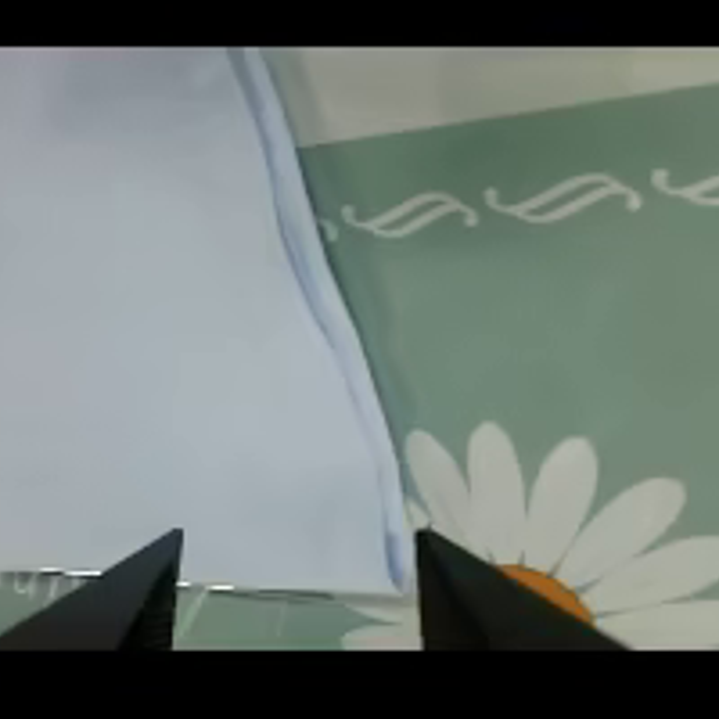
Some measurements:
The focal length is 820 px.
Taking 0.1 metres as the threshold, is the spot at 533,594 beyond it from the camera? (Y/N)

Y

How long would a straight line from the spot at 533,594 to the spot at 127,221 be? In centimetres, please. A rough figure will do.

15 centimetres

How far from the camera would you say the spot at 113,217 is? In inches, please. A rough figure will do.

9 inches

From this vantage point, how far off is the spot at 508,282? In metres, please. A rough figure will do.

0.20 metres

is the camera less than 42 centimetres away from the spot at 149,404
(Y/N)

Y

